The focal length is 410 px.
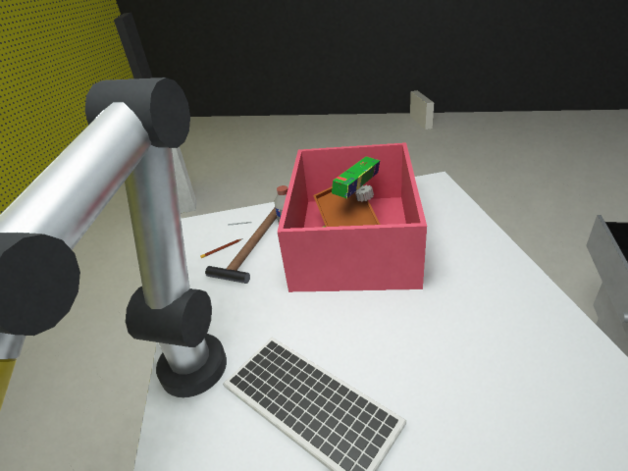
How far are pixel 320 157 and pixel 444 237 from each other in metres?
0.403

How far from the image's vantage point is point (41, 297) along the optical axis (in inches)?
15.51

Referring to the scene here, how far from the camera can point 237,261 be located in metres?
1.015

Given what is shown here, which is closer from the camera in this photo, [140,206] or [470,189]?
[140,206]

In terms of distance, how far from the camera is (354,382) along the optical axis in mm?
732

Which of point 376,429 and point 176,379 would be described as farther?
point 176,379

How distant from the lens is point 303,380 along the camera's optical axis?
2.384 ft

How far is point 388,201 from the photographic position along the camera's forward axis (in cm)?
120.3

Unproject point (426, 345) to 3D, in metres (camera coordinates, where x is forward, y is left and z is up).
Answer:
(0.779, -0.214, -0.210)

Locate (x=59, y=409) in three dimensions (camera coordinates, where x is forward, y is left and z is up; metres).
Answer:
(1.590, 0.987, -0.675)

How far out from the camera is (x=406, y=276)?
2.896 feet

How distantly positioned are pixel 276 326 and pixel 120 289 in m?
1.584

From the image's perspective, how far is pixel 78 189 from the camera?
457 mm

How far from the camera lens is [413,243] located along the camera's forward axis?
2.725 ft

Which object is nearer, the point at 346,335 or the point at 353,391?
the point at 353,391

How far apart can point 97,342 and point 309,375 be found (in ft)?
4.906

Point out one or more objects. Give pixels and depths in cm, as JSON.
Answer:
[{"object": "box", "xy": [355, 177], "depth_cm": 100.9}, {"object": "hammer", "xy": [241, 255], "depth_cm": 103.1}, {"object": "keyboard", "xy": [316, 408], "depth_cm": 68.0}]

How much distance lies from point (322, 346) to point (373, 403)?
0.160 m
